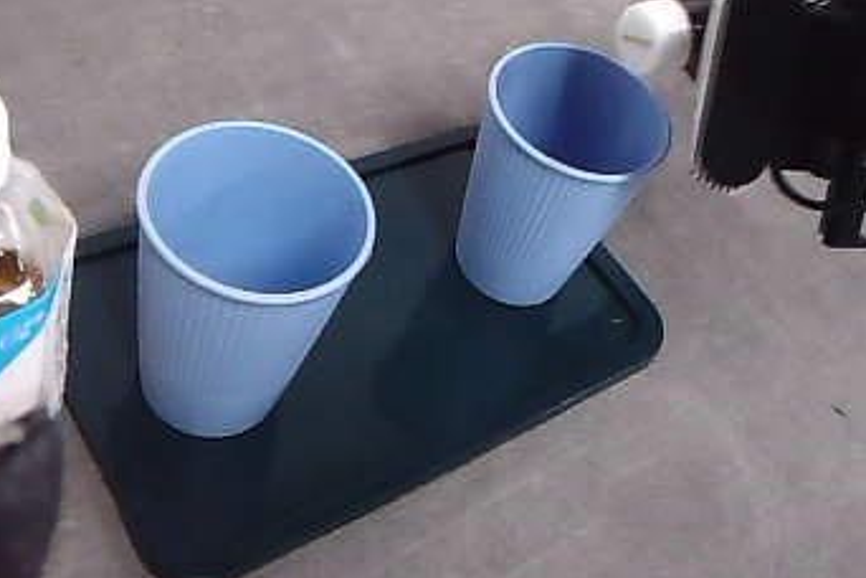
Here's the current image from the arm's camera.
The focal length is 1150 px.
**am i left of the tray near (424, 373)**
no

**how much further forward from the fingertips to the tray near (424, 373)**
Around 34.2 cm forward.

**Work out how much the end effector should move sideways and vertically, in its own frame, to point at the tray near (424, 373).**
Move 2.9 cm left and 19.9 cm down.

